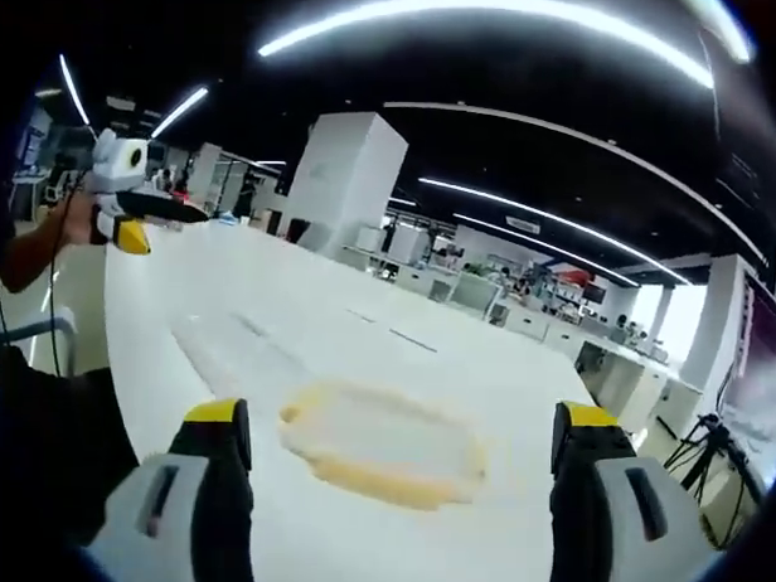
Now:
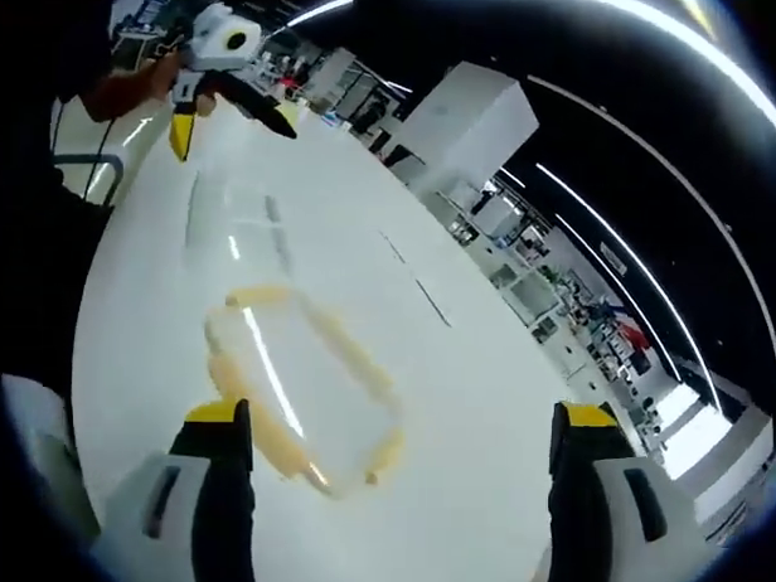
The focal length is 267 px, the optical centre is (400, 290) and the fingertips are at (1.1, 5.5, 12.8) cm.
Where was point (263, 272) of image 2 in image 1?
[291, 380]
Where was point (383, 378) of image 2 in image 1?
[428, 410]
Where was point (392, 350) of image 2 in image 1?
[417, 389]
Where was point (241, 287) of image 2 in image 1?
[287, 402]
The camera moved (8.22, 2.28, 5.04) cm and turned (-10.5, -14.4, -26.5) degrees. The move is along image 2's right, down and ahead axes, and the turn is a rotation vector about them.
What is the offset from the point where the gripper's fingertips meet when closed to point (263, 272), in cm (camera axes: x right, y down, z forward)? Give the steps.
Same point in image 1: (291, 380)
Lens distortion: small
With the camera's turn undone = (291, 380) rotated by (10.5, 14.4, 26.5) degrees = (349, 288)
Disparity in x = 349 - 263 = 86 px
Pixels from centre = 349 - 400 = -51 px
Depth = (focal length × move right - pixels from centre × move ahead) / disparity = (267 × 8.22 - (-51) × 5.04) / 86 = (2194.74 - (-257.04)) / 86 = 2451.78 / 86 = 28.5 cm
Right of the camera ≈ -16.1 cm
Down from the camera ≈ -2.1 cm
Offset = (right, down, depth) - fingertips = (-16.1, -2.1, 28.5) - (1.1, 5.5, 12.8) = (-17.2, -7.6, 15.7) cm
Would the fingertips close on that exact spot? no
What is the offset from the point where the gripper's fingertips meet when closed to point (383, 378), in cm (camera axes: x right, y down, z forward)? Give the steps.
Same point in image 1: (428, 410)
Lens distortion: small
With the camera's turn undone = (428, 410) rotated by (10.5, 14.4, 26.5) degrees = (447, 374)
Disparity in x = 447 - 383 = 64 px
Pixels from centre = 447 - 400 = 47 px
Depth = (focal length × move right - pixels from centre × move ahead) / disparity = (267 × 8.22 - 47 × 5.04) / 64 = (2194.74 - 236.88) / 64 = 1957.86 / 64 = 30.6 cm
Right of the camera ≈ -2.0 cm
Down from the camera ≈ 10.5 cm
Offset = (right, down, depth) - fingertips = (-2.0, 10.5, 30.6) - (1.1, 5.5, 12.8) = (-3.1, 5.0, 17.8) cm
Would the fingertips close on that exact spot? no
